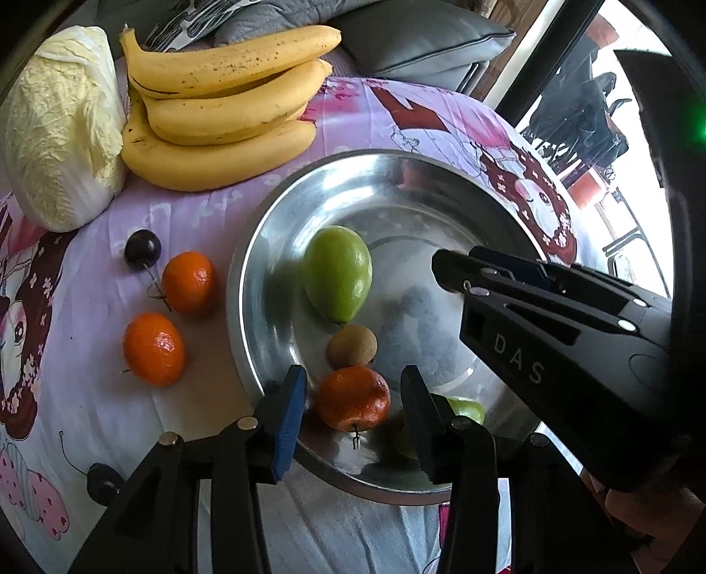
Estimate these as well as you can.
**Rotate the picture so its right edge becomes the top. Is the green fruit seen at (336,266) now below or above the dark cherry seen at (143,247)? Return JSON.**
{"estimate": "above"}

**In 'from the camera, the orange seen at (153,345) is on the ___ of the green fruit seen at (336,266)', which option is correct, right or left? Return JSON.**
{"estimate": "left"}

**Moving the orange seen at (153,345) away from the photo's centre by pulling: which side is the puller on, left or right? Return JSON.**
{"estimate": "left"}

